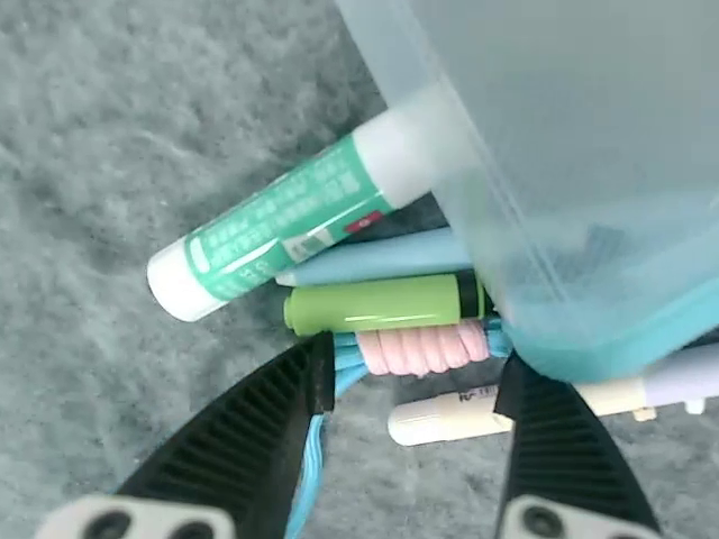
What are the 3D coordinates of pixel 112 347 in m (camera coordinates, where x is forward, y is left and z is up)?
(0.157, 0.079, -0.024)

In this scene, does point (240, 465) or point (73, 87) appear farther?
point (73, 87)

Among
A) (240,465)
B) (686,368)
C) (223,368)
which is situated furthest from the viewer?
(223,368)

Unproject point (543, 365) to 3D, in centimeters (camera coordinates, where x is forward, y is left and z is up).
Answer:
(11.5, -3.9, -2.2)

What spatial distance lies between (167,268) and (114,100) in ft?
0.150

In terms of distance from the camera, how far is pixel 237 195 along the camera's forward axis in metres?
0.133

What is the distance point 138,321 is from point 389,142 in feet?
0.313

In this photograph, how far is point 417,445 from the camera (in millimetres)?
152

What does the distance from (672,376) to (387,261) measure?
7.9cm

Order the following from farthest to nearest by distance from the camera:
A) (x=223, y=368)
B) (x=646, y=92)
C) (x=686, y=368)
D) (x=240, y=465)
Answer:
1. (x=223, y=368)
2. (x=686, y=368)
3. (x=646, y=92)
4. (x=240, y=465)

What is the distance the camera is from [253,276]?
125 millimetres

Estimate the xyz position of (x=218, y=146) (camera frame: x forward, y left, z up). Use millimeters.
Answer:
(130, 39, 32)

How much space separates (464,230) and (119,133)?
9.3 centimetres

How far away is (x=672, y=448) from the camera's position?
14.0 centimetres

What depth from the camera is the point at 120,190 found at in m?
0.138

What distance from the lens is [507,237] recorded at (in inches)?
4.60

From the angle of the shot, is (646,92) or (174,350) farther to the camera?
(174,350)

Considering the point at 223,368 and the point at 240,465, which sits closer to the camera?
the point at 240,465

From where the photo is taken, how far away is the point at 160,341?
153mm

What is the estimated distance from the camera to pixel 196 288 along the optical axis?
0.127 meters

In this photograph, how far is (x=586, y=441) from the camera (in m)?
0.094

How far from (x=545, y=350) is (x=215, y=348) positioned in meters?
0.093

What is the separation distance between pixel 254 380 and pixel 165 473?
2.8cm
